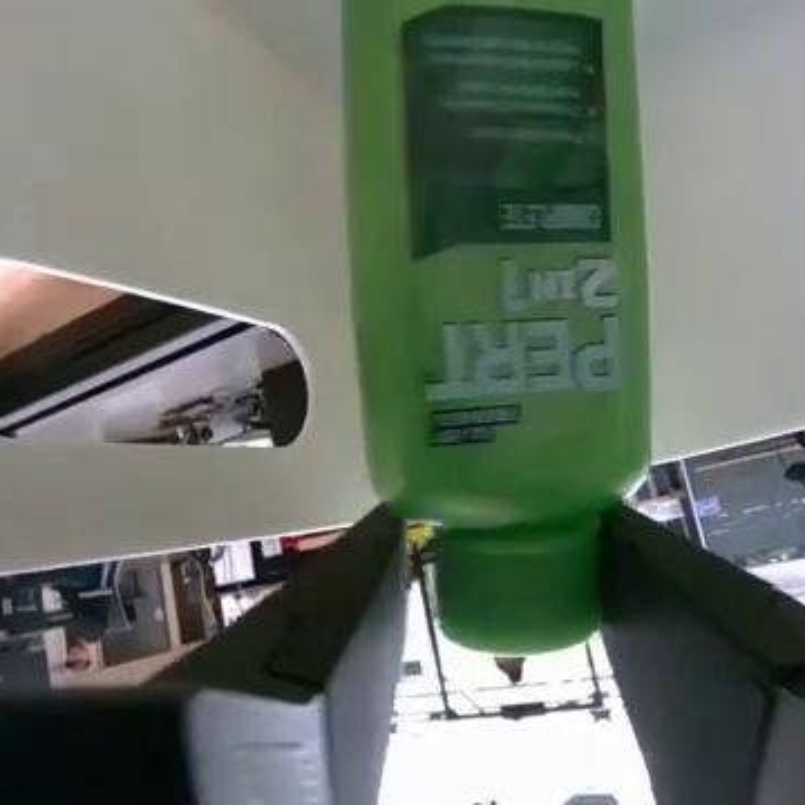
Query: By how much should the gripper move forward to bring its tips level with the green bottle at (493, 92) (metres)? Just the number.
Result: 0.007
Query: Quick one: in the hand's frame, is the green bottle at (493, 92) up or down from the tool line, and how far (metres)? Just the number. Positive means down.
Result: -0.060
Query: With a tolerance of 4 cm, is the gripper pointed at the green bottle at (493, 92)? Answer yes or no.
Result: No
